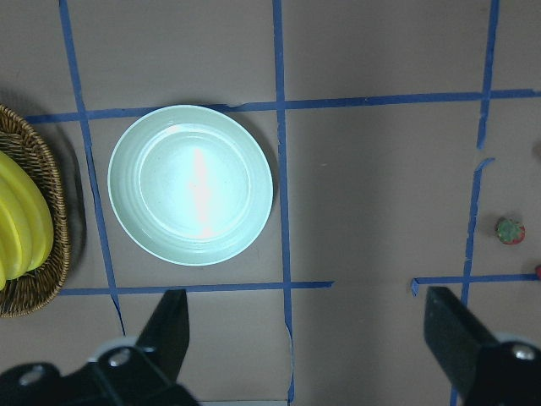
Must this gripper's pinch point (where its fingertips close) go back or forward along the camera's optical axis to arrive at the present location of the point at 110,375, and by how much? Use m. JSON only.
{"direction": "back", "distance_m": 0.067}

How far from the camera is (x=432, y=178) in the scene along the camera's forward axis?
0.487 m

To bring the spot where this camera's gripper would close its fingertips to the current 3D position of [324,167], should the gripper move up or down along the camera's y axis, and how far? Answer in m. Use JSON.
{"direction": "up", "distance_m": 0.080}

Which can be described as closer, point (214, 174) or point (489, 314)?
point (214, 174)

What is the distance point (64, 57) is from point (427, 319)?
1.567 feet

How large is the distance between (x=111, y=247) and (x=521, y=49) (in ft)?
1.807

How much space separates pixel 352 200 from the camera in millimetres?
496

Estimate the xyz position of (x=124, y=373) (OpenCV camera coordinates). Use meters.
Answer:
(-0.036, 0.040, 0.093)

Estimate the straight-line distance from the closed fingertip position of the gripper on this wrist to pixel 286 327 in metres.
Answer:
0.416

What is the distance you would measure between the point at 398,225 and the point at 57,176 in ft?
1.366

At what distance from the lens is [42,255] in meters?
0.478

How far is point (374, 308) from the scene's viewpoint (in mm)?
541

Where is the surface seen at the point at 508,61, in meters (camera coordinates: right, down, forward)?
(0.262, -0.159, 0.446)

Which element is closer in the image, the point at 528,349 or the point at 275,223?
the point at 528,349

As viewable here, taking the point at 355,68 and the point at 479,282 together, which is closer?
the point at 355,68

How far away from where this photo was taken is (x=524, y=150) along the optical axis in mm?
476

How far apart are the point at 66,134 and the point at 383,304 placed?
1.511 ft

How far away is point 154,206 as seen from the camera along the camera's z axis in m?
0.496

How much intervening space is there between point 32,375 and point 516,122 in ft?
1.716

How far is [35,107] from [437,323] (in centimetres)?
50.4

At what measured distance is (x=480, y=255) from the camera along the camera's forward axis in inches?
20.31

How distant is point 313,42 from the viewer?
443 millimetres

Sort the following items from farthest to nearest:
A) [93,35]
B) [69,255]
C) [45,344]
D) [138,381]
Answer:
[45,344] → [69,255] → [93,35] → [138,381]

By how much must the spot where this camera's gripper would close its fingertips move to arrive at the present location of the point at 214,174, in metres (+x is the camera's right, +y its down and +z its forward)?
(-0.089, -0.071, 0.325)

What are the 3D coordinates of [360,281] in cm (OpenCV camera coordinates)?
(11.1, 10.7, 52.9)

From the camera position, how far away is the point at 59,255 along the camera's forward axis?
0.490 metres

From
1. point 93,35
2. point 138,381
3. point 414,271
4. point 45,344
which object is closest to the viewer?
point 138,381
